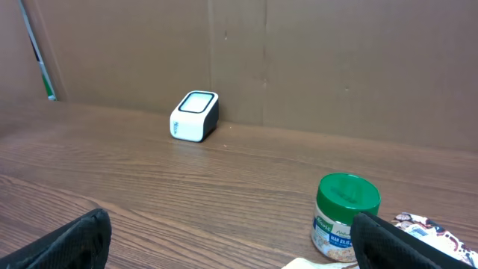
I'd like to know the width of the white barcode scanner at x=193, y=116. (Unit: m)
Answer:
approx. 0.118 meters
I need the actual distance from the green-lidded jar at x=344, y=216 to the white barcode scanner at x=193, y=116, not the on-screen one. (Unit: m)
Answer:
approx. 0.387 meters
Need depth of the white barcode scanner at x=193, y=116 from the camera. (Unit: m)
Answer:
approx. 0.550 meters
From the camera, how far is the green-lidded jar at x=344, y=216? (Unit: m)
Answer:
approx. 0.248 meters
